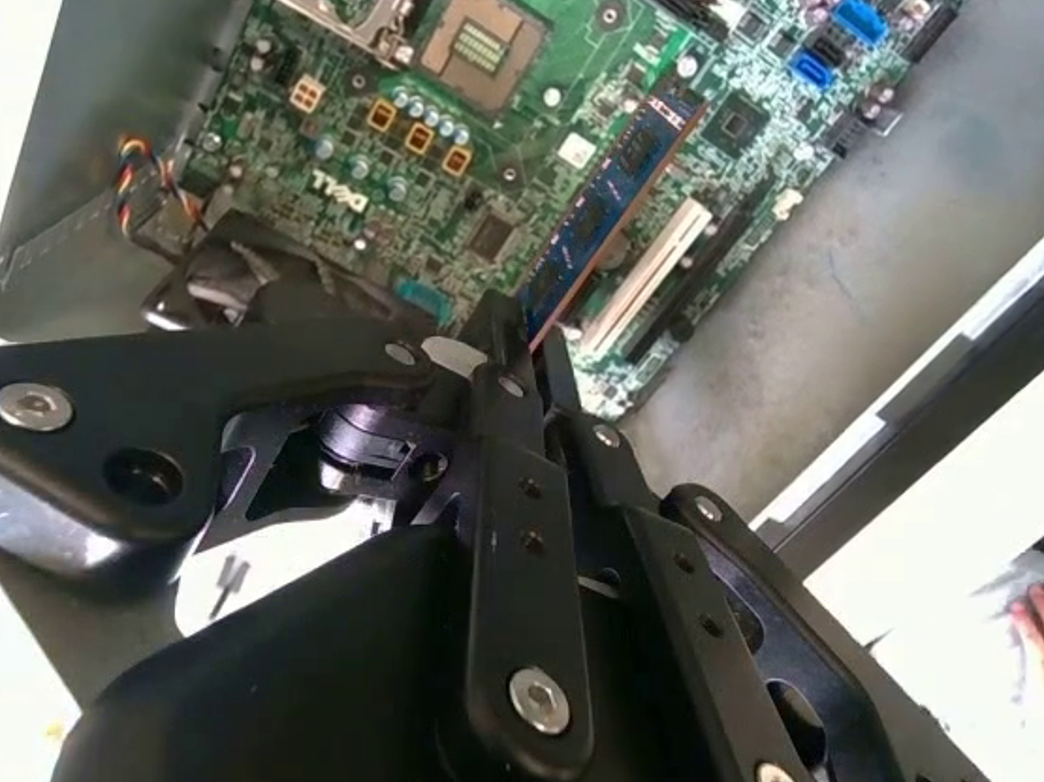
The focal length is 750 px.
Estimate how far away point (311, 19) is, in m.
0.298
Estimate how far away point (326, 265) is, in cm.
29.5
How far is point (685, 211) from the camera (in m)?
0.332
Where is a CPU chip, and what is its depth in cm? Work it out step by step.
Position in the image: (480, 51)
Edge pixels: (453, 90), (508, 1)
Span in the image = sqrt((508 - 453)^2 + (90 - 1)^2) = 105 px
True span: about 4.1 cm
Depth = focal length * true span / span in the image = 750 * 4.1 / 105 = 29.3 cm
